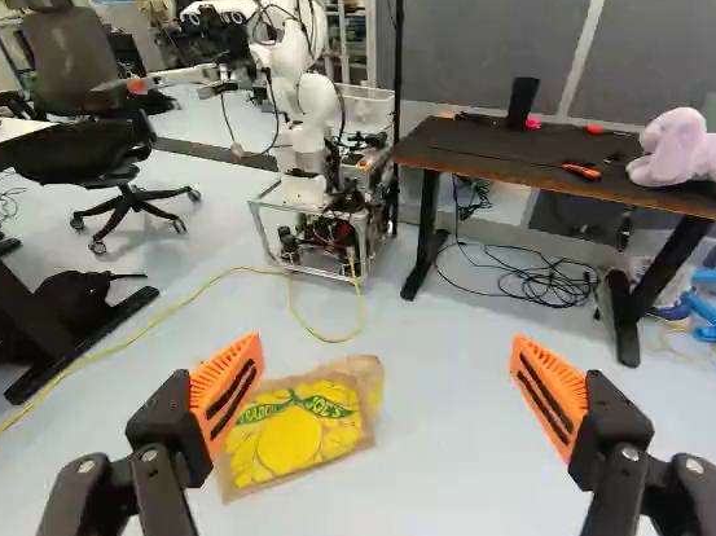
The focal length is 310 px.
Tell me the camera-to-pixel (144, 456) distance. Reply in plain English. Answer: The depth is 108 mm.
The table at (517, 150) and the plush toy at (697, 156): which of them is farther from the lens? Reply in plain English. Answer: It's the table.
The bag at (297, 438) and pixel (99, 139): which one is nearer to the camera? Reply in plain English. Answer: I'd say the bag at (297, 438).
